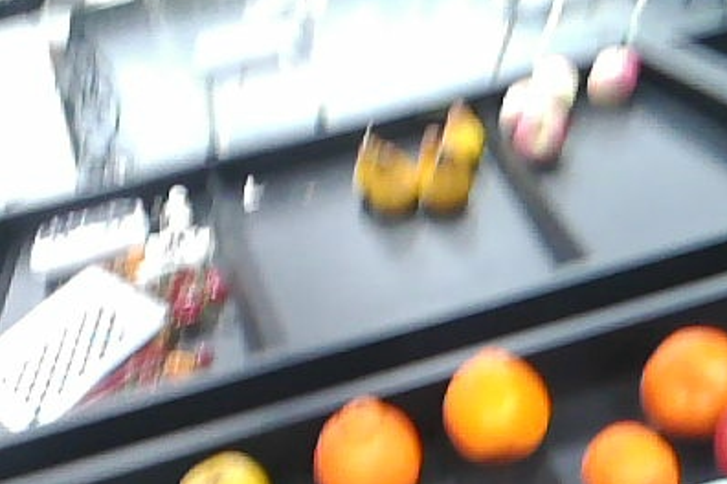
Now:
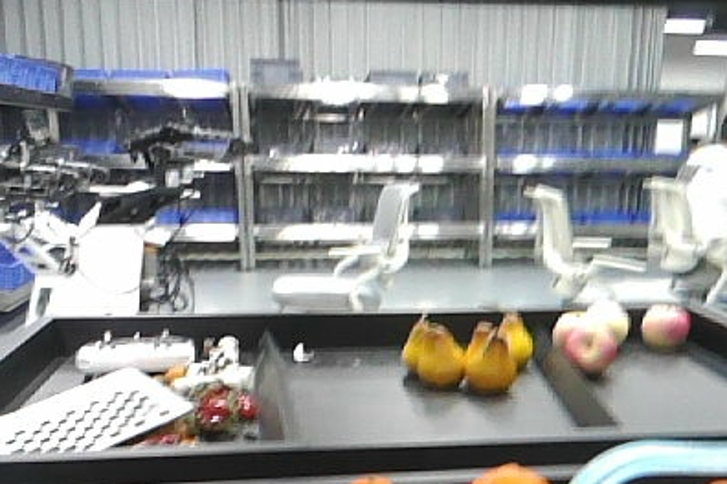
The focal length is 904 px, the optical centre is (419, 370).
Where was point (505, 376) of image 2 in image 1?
[460, 193]
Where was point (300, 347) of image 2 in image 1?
[249, 181]
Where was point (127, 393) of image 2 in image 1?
[94, 312]
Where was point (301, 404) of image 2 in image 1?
[268, 271]
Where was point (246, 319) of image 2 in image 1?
[190, 169]
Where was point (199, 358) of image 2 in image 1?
[152, 227]
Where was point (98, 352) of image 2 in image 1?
[52, 247]
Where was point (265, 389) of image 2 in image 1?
[227, 262]
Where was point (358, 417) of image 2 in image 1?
[326, 273]
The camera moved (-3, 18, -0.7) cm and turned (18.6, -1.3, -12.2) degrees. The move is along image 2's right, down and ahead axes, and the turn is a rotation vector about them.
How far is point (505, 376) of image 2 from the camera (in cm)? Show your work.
Match in image 1: (460, 193)
Lens distortion: small
Without the rotation = (460, 193) rotated by (-18.6, 1.3, 12.2) degrees = (485, 502)
Parallax in y = 502 - 376 = 126 px
Pixels from centre = 502 - 370 = 132 px
Depth = (focal length * move down - pixels from centre * move ahead) / parallax = (904 * 18 - 132 * (-0.7)) / 126 = (16272 - (-92.4)) / 126 = 16364.4 / 126 = 129.9 cm
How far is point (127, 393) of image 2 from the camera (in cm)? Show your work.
Match in image 1: (94, 312)
Lens distortion: small
Without the rotation = (94, 312) rotated by (-18.6, 1.3, 12.2) degrees = (99, 540)
Parallax in y = 540 - 393 = 147 px
Pixels from centre = 540 - 370 = 170 px
Depth = (focal length * move down - pixels from centre * move ahead) / parallax = (904 * 18 - 170 * (-0.7)) / 147 = (16272 - (-119)) / 147 = 16391 / 147 = 111.5 cm
